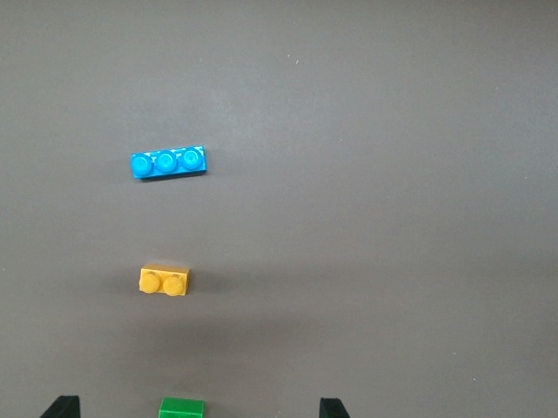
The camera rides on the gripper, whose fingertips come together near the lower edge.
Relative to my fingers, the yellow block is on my left.
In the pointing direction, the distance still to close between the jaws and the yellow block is 37.8 cm.
